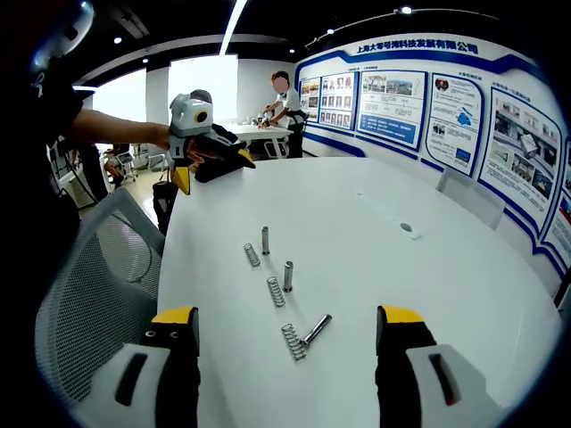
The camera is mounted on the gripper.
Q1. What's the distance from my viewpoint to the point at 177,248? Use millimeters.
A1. 344 mm

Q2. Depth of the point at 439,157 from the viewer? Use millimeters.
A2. 1508 mm

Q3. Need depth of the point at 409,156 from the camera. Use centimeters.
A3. 191.1 cm

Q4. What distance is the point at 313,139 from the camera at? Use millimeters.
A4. 3860 mm

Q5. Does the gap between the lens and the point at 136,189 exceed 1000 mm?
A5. yes

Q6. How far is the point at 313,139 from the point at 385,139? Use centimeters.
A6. 197.4 cm

